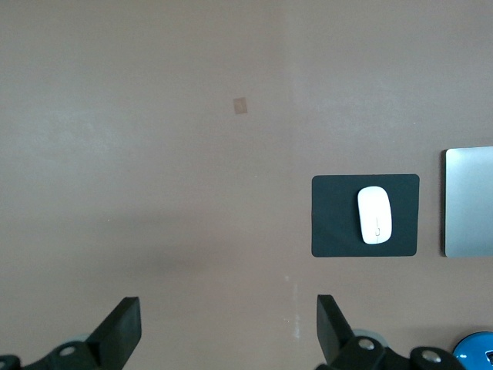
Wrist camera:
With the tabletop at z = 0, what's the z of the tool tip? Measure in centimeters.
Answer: 42.1 cm
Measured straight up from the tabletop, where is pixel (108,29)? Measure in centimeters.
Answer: 0.0 cm
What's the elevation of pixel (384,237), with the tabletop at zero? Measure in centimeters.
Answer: 1.9 cm
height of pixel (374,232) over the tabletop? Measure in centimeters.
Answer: 2.0 cm
